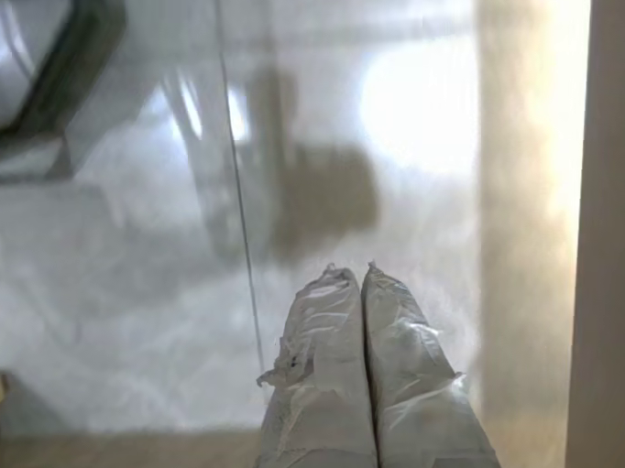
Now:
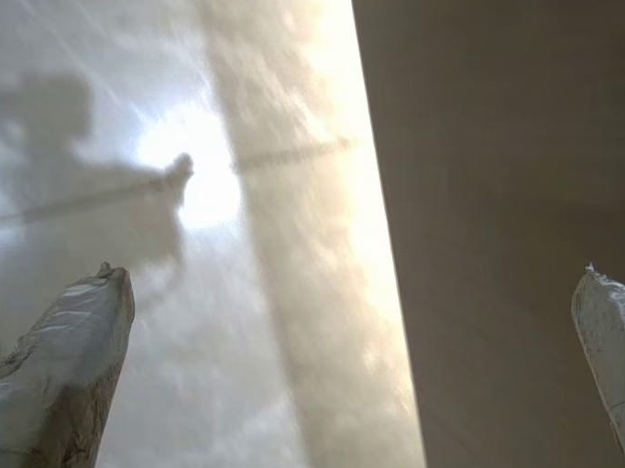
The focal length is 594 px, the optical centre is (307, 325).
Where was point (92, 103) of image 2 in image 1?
out of view
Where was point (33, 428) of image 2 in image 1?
on the gripper
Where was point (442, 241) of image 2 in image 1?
[623, 30]
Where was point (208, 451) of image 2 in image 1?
[405, 250]
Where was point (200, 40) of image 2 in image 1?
out of view
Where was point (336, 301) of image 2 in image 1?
[535, 147]
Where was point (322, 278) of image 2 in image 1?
[527, 125]
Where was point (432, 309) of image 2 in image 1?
[606, 95]
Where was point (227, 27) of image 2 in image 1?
out of view
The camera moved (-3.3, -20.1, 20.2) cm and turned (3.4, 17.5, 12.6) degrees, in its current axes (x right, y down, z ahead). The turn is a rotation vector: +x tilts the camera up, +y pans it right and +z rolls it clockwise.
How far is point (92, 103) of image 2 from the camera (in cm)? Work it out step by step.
Same point in image 1: out of view, so can't triangulate
Estimated depth ≈ 54.4 cm
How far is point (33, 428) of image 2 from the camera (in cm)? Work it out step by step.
Same point in image 1: it moves with the camera, so can't triangulate
Estimated depth ≈ 8.0 cm
